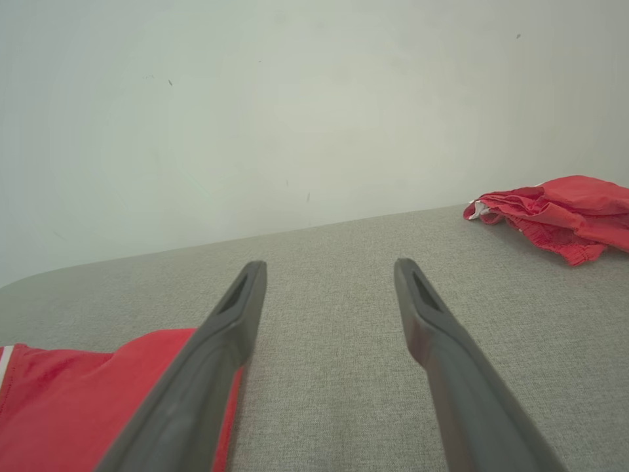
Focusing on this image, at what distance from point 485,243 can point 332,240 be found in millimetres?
184

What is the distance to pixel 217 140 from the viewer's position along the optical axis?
0.63 metres

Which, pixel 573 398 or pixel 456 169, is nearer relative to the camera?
pixel 573 398

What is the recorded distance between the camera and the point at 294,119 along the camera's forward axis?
1.958ft

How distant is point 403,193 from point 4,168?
2.680ft

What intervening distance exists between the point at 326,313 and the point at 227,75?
48.7 centimetres

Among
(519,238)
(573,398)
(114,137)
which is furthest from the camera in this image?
(114,137)

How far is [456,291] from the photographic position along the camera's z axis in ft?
0.87

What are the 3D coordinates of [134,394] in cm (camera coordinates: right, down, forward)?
(-12.4, 10.9, 22.2)

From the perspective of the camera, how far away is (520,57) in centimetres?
51.1

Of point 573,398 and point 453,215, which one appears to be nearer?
point 573,398

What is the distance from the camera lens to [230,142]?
0.63 m

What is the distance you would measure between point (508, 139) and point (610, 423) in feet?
1.73

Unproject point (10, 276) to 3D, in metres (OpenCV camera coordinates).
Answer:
(-0.734, 0.098, 0.803)

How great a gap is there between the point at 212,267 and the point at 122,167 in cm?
39.8

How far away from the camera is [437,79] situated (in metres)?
0.54

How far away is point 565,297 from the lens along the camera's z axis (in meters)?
0.23

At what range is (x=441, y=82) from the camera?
0.54 m

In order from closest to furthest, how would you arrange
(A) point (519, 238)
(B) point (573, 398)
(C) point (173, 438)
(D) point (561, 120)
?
(C) point (173, 438), (B) point (573, 398), (A) point (519, 238), (D) point (561, 120)

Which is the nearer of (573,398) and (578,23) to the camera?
(573,398)

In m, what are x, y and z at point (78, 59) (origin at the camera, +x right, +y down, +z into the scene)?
(-0.414, -0.311, 0.607)

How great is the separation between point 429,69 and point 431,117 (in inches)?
2.90

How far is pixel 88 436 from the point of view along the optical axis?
7.66 inches
